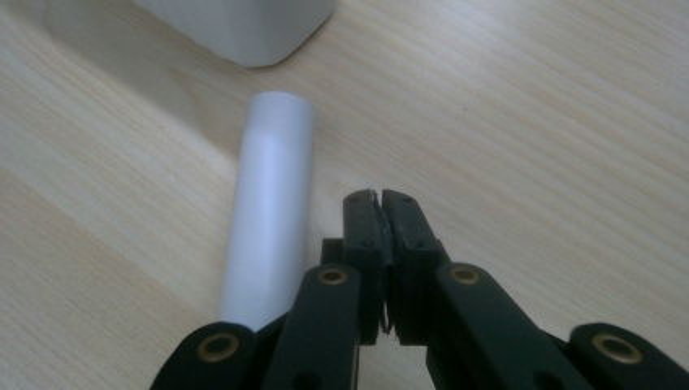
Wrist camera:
Can you estimate how far the point at (108, 93) is from the point at (671, 303) (mm)? Write numbers in words. two hundred forty-six millimetres
how far away is the point at (600, 26) from the camera in this shot
(in mm) Write numbers in words. one hundred eighty-seven millimetres
please estimate depth for the point at (376, 47)
(in mm) Write numbers in words. one hundred sixty-eight millimetres
Find the depth of the point at (671, 303). (in mm) Write numbers in words. one hundred forty millimetres
how far away is the point at (499, 148) from the camera in this shot
(in mm) Write numbers in words. one hundred fifty-six millimetres
